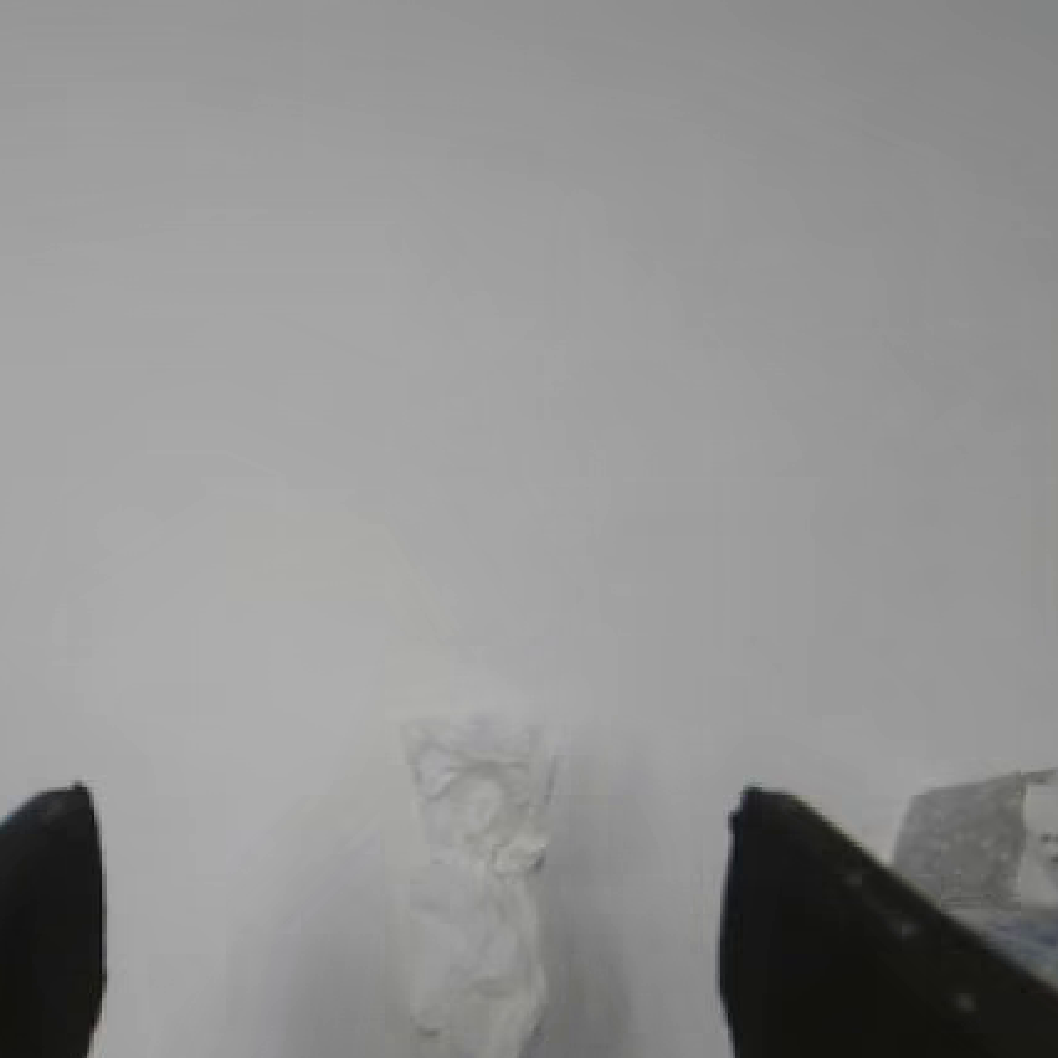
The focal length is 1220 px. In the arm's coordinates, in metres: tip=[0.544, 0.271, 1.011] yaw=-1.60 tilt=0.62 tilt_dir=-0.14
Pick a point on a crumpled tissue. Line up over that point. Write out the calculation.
Crumpled tissue: at (480, 905)
Where the gripper would land: (328, 889)
Gap right in the image: about 0.041 m
Gap up in the image: about -0.004 m
Image right, in the arm's axes = (cos(yaw), sin(yaw)) = (cos(-1.60), sin(-1.60)) = (-0.029, -1.000)
Image up, in the arm's axes = (-sin(yaw), cos(yaw)) = (1.000, -0.029)
Move = gap right * image right + gap up * image up = 0.041 * (-0.029, -1.000) + (-0.004) * (1.000, -0.029) = (-0.005, -0.041) m
Goal = tip + move = (0.544, 0.271) + (-0.005, -0.041) = (0.539, 0.230) m
Length of the move = sqrt((-0.005)^2 + (-0.041)^2) = 0.041 m
Lined up already (within 0.02 m)? 0.041 >= 0.02, so no
